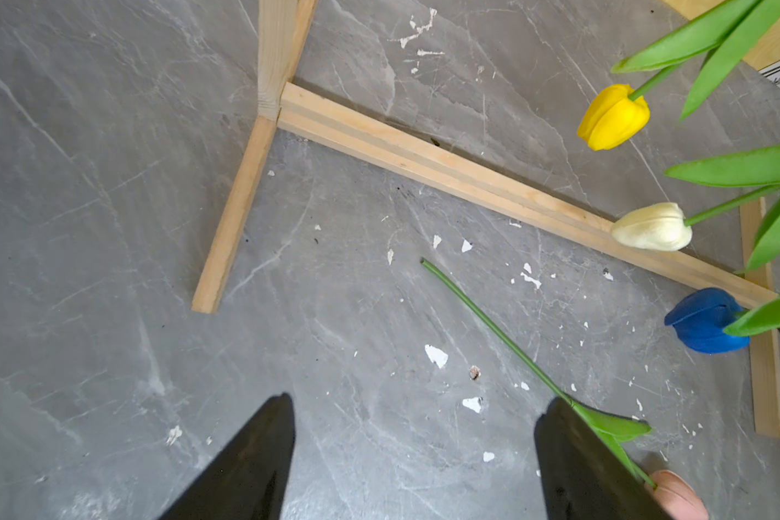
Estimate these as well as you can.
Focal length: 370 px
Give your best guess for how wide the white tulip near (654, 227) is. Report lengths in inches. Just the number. 1.3
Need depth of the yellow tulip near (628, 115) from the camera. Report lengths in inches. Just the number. 10.7
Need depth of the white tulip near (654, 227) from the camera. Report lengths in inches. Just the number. 11.1
